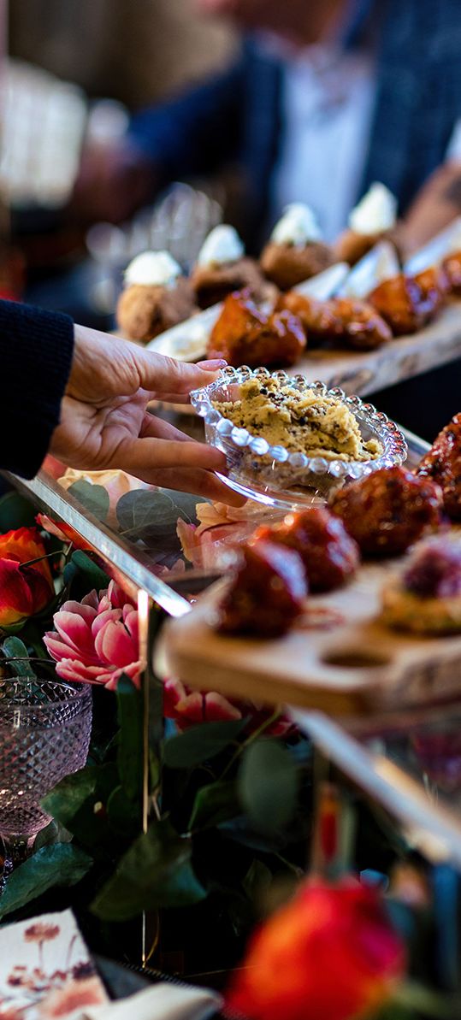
gripper aperture needed for the glazed chicken piece at (388, 510)?
=> About 1.9 inches across.
If you measured the longest edge of the pink flower at (215, 709) and of the glass dish, which would be greater?
=> my pick is the glass dish
In three-dimensional space, how far apart are the cookie dough dessert at (298, 421) and the pink flower at (215, 709)?
=> Around 8.5 inches, point to point.
How far away from the viewer does the glass dish sit?
=> Approximately 41.3 inches.
